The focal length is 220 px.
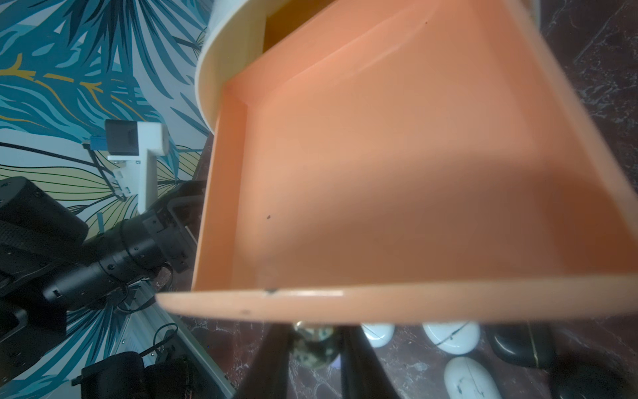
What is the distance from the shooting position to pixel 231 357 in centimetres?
37.8

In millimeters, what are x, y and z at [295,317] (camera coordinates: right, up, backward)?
(-5, -33, -66)

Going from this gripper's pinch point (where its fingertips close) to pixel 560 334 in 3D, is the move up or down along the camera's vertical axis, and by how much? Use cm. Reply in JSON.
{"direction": "down", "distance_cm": 6.0}

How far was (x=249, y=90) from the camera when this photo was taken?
0.581 ft

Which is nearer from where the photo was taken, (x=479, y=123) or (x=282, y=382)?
(x=282, y=382)

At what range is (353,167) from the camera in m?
0.122

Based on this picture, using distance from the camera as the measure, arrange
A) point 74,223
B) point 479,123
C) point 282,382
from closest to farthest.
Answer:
point 282,382, point 479,123, point 74,223

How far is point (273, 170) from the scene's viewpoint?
0.156 meters

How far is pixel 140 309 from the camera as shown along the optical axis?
557 mm

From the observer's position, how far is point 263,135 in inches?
6.80

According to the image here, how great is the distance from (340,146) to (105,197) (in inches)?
25.05

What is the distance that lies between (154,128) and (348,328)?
9.63 inches

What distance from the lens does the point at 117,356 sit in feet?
1.109

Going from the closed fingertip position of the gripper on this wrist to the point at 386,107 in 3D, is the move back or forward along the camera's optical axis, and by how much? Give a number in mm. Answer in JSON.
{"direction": "forward", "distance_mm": 29}

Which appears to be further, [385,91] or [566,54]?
[566,54]

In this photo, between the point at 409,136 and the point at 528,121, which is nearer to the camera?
the point at 528,121

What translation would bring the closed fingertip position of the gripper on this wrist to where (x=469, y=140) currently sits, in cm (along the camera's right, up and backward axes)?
(6.7, 7.3, -0.2)

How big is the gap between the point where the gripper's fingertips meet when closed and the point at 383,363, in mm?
221

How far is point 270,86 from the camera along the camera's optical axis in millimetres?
174

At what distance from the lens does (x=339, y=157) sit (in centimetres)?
12.9

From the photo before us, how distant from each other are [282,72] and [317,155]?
72 mm

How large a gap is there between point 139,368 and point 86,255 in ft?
0.766

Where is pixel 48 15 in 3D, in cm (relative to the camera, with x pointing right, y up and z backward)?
(-49.4, 31.4, -41.7)

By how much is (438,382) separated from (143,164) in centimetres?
35.9

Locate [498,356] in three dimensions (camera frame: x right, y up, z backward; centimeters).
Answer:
(16.5, -13.3, -19.9)

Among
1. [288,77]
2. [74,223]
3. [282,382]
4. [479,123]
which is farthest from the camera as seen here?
[74,223]

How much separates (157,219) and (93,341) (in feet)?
2.004
